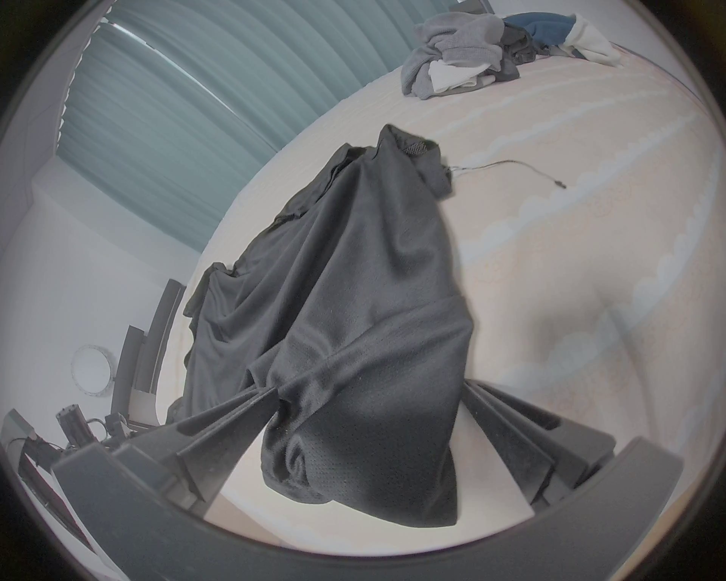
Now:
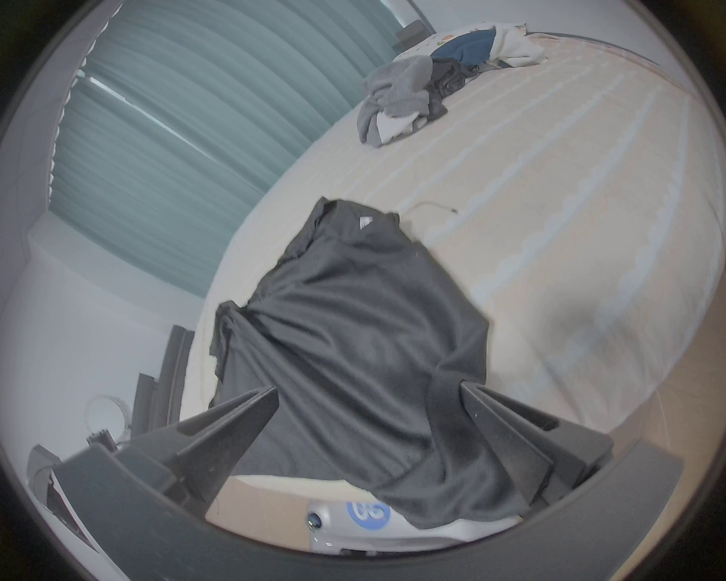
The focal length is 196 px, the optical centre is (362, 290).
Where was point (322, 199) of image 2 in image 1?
[346, 145]
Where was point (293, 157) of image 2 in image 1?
[317, 116]
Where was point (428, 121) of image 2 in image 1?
[496, 80]
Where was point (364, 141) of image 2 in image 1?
[408, 92]
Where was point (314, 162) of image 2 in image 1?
[340, 117]
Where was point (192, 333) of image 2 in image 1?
[184, 289]
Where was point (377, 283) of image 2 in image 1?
[433, 273]
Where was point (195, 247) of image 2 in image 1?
[200, 201]
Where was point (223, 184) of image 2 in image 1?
[237, 136]
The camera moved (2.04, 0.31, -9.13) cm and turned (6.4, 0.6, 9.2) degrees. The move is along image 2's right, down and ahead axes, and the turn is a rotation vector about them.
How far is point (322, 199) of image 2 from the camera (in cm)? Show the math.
In image 1: (346, 145)
Lens distortion: too large to triangulate
Depth by eye ≈ 35.8 cm
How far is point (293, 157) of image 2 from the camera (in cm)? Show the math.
In image 1: (317, 116)
Lens distortion: too large to triangulate
Depth by eye ≈ 127.9 cm
